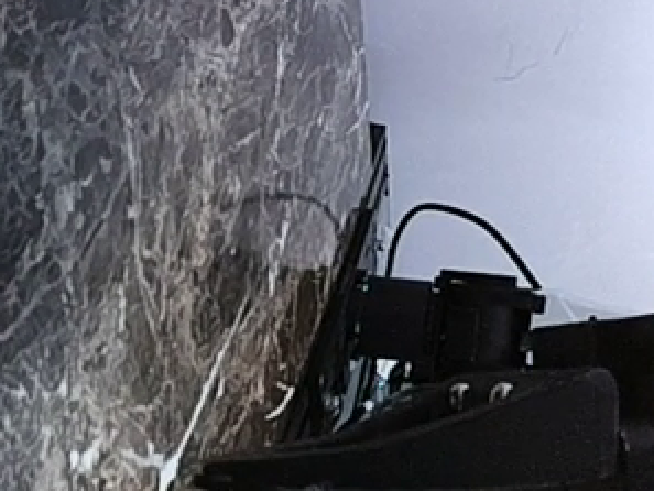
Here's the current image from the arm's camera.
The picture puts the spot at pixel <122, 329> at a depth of 9 inches.
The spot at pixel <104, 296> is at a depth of 9 inches.
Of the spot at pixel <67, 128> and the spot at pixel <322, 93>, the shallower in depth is the spot at pixel <67, 128>.
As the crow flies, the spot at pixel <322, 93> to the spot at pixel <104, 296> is 11 inches.
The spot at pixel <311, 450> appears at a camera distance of 5 inches.
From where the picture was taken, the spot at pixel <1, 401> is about 7 inches away.
